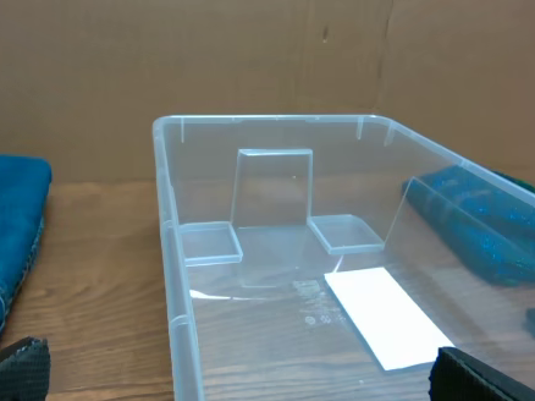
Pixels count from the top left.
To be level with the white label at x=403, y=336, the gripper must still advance 0.193m.
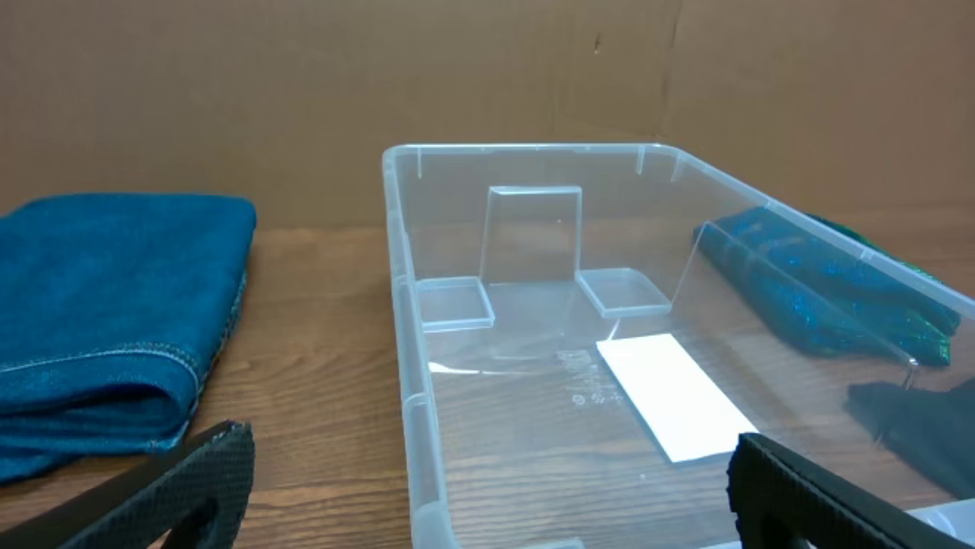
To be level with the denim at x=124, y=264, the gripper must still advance 0.277m.
